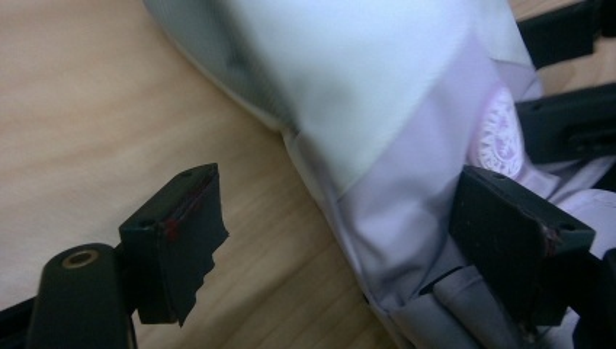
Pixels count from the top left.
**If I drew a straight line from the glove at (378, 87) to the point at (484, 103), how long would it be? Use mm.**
38 millimetres

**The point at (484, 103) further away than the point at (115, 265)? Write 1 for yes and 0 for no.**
1

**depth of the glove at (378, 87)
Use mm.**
76 millimetres

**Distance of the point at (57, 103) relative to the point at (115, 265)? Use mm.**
96 millimetres

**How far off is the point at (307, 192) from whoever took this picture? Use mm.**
130 millimetres

